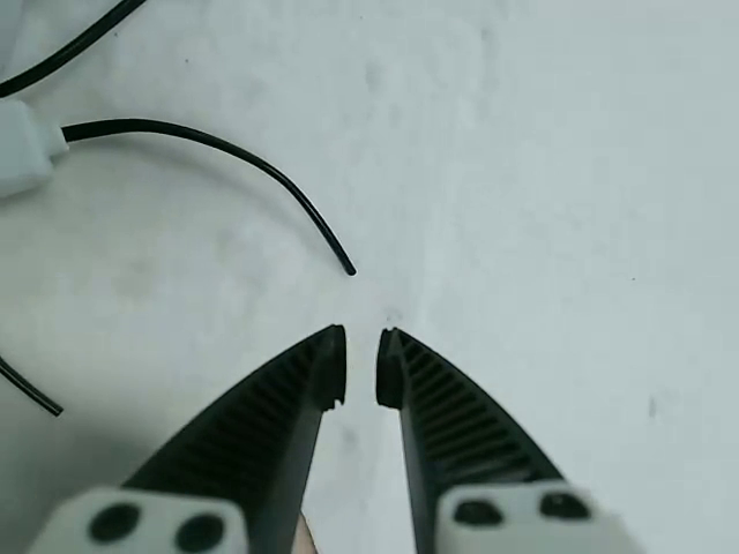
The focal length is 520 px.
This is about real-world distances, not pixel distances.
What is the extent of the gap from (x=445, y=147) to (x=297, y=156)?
59 mm

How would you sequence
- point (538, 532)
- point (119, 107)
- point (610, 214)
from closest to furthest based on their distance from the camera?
point (538, 532) < point (119, 107) < point (610, 214)

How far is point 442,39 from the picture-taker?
0.205m

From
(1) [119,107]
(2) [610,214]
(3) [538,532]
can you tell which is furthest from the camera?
(2) [610,214]

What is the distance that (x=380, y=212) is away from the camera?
0.695ft

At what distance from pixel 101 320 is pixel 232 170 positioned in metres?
0.077

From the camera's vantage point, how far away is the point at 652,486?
9.89 inches

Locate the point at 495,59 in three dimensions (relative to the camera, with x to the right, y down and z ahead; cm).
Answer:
(5.3, -8.3, 20.9)

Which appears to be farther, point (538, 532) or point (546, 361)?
point (546, 361)

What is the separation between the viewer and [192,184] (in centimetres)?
20.0

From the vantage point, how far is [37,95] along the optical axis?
0.187 m

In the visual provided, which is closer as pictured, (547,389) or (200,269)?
(200,269)

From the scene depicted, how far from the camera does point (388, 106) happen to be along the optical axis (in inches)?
8.09

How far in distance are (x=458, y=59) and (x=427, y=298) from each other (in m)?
0.096

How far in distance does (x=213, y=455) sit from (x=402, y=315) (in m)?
0.138

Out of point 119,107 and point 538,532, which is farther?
point 119,107

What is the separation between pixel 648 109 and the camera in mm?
222

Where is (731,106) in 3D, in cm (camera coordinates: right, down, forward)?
(16.0, -7.1, 22.8)

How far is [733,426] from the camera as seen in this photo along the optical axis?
0.829ft

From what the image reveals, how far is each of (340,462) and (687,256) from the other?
17.9cm

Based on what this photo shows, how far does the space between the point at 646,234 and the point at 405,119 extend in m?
0.118

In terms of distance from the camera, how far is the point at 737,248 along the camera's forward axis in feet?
0.781

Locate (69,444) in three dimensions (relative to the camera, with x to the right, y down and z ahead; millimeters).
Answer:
(-116, 70, 209)
